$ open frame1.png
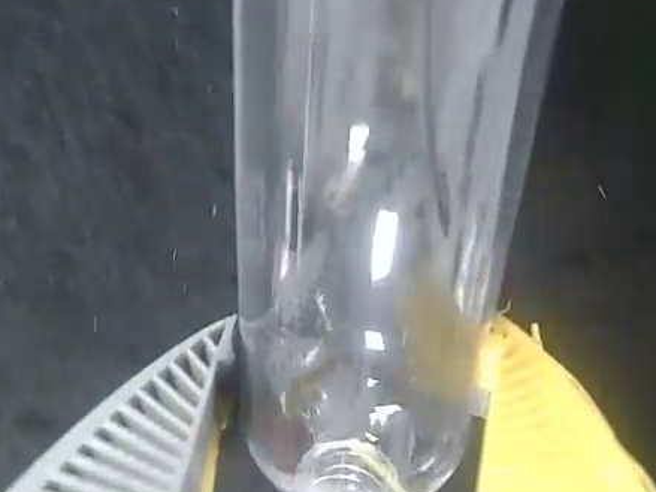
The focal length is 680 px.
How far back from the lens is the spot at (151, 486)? Around 92 mm.
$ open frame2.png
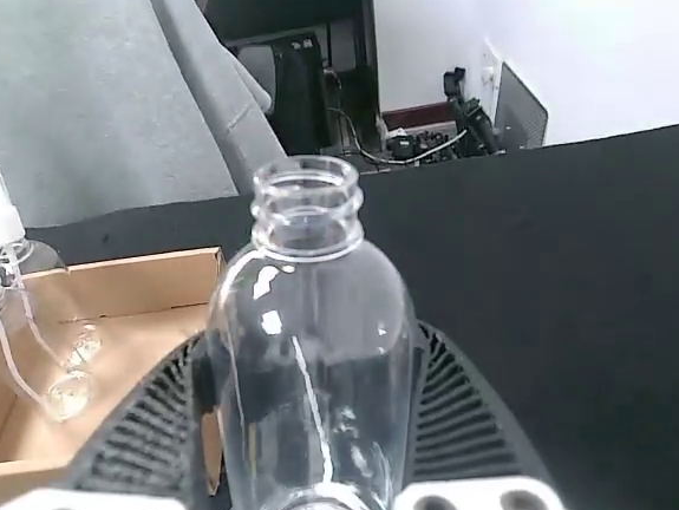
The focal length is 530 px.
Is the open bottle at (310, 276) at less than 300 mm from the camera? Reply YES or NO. YES
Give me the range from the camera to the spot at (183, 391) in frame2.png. Close to 103 mm.
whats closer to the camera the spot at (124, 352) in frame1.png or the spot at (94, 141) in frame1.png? Closer: the spot at (94, 141) in frame1.png
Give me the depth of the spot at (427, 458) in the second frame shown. 89 mm, roughly.
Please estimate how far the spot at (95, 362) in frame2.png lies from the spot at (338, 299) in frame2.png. Roughly 334 mm.
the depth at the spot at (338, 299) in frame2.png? Approximately 103 mm.
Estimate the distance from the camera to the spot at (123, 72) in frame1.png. About 159 mm from the camera.
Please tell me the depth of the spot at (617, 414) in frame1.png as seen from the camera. About 213 mm from the camera.
